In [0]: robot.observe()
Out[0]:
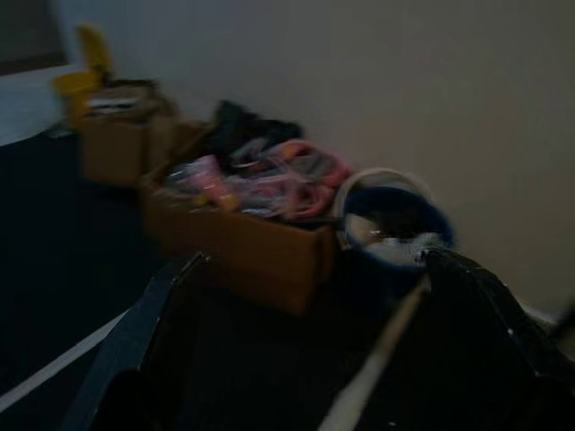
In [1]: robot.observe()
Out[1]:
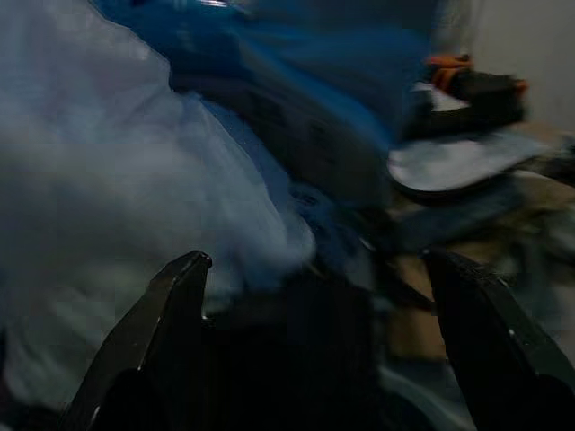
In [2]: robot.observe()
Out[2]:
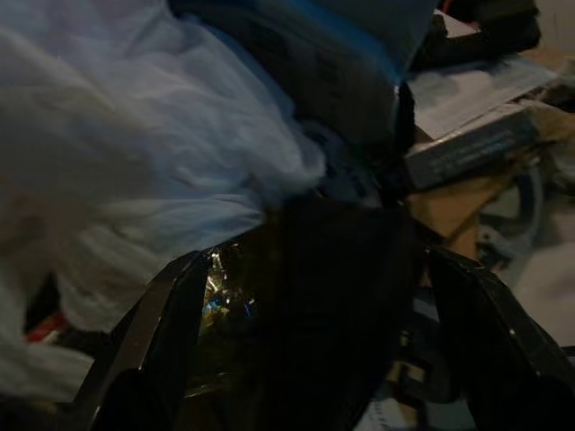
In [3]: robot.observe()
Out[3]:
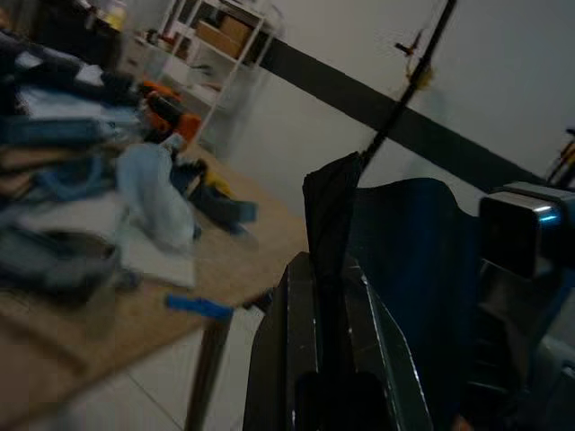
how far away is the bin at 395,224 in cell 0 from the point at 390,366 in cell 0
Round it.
36 cm
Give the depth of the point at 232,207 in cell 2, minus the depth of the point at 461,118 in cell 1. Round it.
-15 cm
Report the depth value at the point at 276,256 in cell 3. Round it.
62 cm
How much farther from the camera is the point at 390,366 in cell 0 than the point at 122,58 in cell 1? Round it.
79 cm
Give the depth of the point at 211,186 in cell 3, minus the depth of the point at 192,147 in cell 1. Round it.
48 cm
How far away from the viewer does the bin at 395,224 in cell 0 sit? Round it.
100 cm
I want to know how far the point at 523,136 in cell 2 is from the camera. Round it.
25 cm
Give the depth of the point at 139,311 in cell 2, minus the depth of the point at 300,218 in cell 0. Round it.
-83 cm
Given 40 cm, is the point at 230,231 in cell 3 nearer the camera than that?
no
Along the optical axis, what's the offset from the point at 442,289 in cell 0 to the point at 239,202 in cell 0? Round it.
80 cm
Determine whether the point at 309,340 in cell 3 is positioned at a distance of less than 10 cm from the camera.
yes
